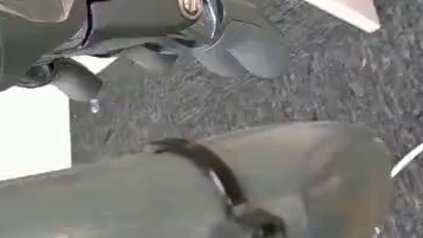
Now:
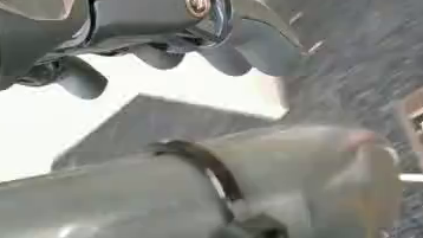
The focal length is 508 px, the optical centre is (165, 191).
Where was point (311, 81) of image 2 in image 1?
out of view
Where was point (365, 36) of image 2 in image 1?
out of view
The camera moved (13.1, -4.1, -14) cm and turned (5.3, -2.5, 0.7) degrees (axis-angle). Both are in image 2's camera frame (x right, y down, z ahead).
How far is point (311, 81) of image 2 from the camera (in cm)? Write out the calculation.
In image 1: out of view, so can't triangulate
Depth by eye ≈ 85.7 cm
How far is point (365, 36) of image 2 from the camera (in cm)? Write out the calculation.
In image 1: out of view, so can't triangulate
Depth by eye ≈ 79.7 cm
